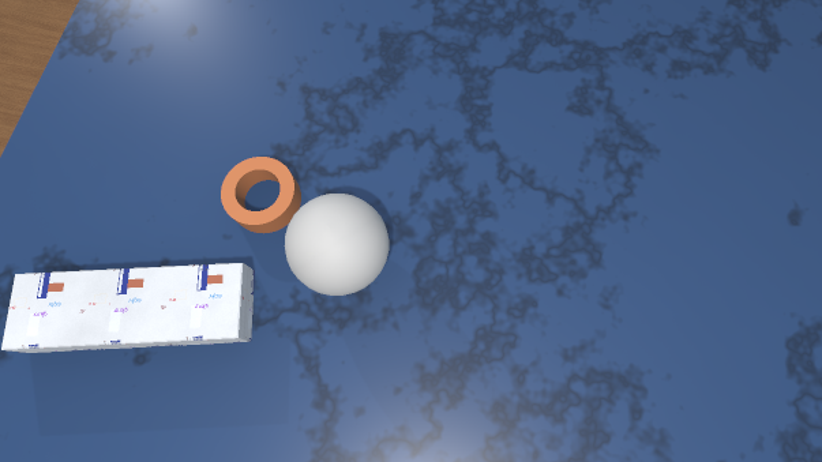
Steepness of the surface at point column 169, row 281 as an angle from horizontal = 0°
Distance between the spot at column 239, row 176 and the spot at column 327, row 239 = 4 inches
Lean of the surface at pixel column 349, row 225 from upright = 66°
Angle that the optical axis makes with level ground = 72°
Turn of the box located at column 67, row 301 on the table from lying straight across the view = 2°
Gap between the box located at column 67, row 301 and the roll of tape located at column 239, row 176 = 1 inch
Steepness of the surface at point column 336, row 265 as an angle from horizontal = 40°
